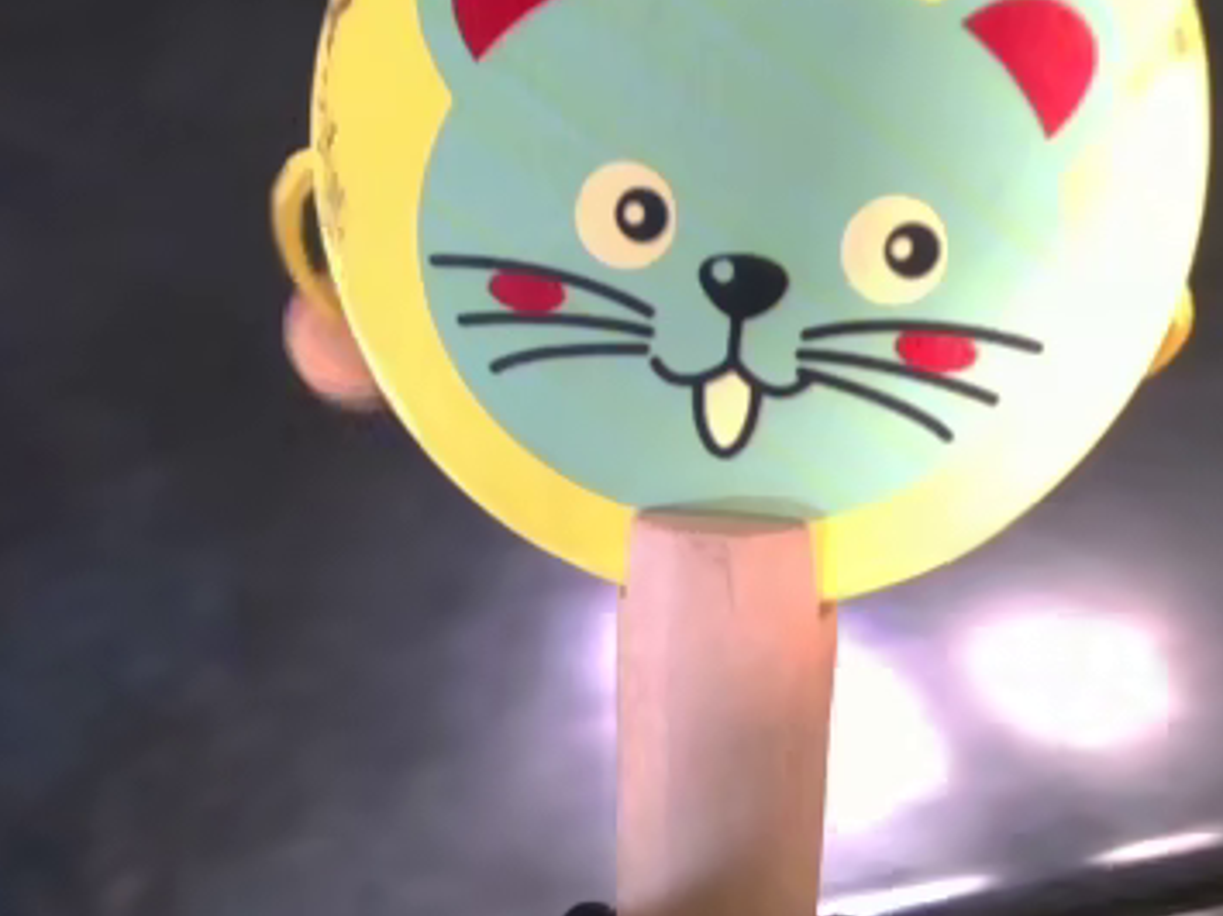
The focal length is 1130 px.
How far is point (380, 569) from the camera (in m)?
0.329
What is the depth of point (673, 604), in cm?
7.8
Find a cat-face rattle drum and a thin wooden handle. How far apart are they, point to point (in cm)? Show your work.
Cat-face rattle drum: pixel (563, 177), depth: about 7.2 cm
Thin wooden handle: pixel (721, 611), depth: about 7.8 cm
Difference in the image plane: about 3.0 cm
Depth difference = 7.8 - 7.2 = 0.6 cm
Distance = sqrt(difference in the image plane^2 + depth difference^2) = sqrt(3.0^2 + 0.6^2) = 3.1 cm
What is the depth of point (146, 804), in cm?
34.3
